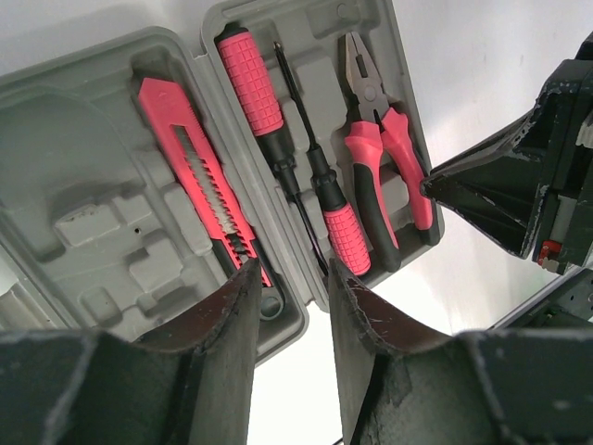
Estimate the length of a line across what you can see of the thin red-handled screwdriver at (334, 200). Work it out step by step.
Real span ≈ 14.2 cm
Opposite edges: (291, 71), (359, 274)
Span in pixels = √((359 - 291)² + (274 - 71)²) = 214 px
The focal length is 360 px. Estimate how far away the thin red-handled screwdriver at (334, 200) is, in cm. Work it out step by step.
Depth = focal length × real span / span in pixels = 360 × 14.2 / 214 = 23.9 cm
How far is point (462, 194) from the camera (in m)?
0.22
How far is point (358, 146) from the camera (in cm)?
23.0
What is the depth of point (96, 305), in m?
0.20
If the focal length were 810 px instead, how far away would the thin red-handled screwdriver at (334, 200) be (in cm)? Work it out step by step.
Depth = focal length × real span / span in pixels = 810 × 14.2 / 214 = 53.7 cm
